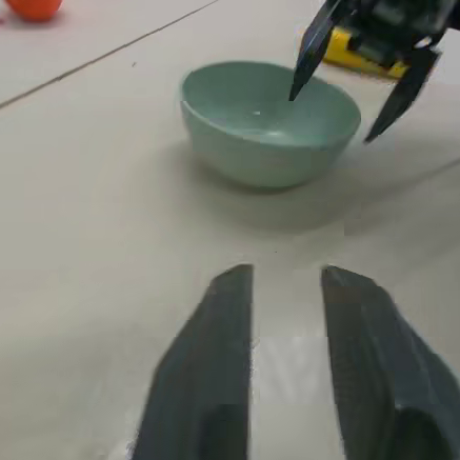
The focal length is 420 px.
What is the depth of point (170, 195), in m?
0.288
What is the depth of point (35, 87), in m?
0.365
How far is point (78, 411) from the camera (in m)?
0.183
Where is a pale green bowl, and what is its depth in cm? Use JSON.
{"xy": [231, 137], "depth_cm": 25.8}
